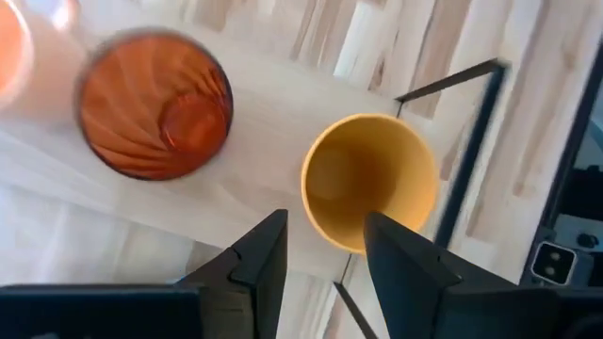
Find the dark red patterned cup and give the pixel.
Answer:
(154,104)

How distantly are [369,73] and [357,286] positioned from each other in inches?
10.01

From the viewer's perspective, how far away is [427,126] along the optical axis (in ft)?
1.214

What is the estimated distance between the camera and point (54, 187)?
282 millimetres

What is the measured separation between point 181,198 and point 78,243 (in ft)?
0.444

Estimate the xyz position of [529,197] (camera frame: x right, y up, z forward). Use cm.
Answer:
(29.4, -3.3, 39.2)

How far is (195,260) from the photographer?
34.2cm

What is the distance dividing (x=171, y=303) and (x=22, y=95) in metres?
0.301

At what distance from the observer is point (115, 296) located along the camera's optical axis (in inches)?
1.36

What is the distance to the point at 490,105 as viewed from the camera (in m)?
0.183

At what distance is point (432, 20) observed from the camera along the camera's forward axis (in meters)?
0.366

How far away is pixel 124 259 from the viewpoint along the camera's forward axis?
1.091ft

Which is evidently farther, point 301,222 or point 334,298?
point 334,298

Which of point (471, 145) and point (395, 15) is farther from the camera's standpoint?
point (395, 15)

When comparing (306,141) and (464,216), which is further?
(464,216)

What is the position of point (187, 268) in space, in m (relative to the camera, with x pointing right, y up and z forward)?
(-0.130, -0.109, 0.341)

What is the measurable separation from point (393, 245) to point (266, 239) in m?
0.033

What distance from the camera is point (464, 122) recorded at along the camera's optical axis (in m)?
0.376

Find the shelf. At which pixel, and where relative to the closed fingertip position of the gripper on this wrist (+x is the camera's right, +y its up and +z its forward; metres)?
(268, 132), offset (-0.045, 0.059, 0.202)
